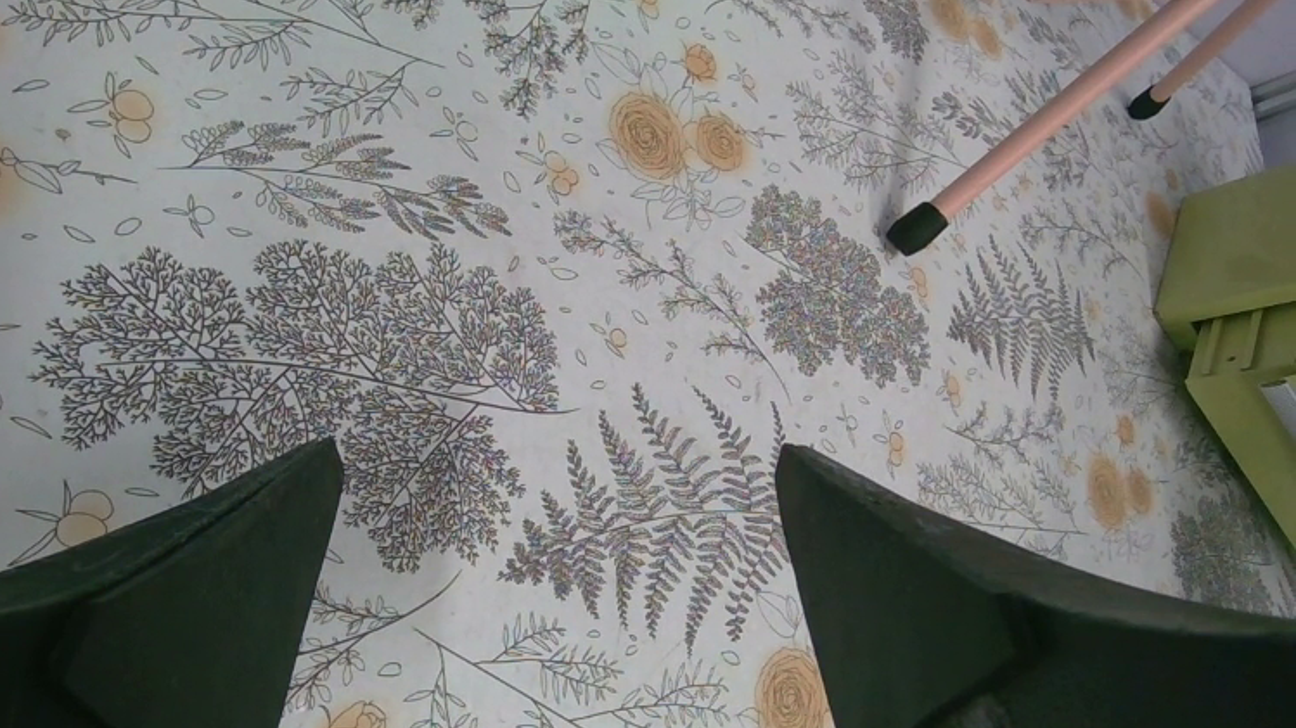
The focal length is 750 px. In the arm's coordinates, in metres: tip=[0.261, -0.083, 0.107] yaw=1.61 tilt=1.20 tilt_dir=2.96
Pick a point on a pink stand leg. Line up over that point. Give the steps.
Pink stand leg: at (921, 225)
Going straight down, the gripper lands at: (399, 499)
Offset right in the image ≈ 0.251 m
Offset up in the image ≈ 0.146 m
Image right, in the arm's axes = (cos(yaw), sin(yaw)) = (cos(1.61), sin(1.61)) = (-0.039, 0.999)
Image up, in the arm's axes = (-sin(yaw), cos(yaw)) = (-0.999, -0.039)
Move = offset right × image right + offset up × image up = 0.251 × (-0.039, 0.999) + 0.146 × (-0.999, -0.039) = (-0.156, 0.245) m
Target = tip + move = (0.261, -0.083) + (-0.156, 0.245) = (0.105, 0.162) m
Distance to move = √((-0.156)² + 0.245²) = 0.290 m
Lined up already (within 0.02 m)? 0.290 ≥ 0.02, so no
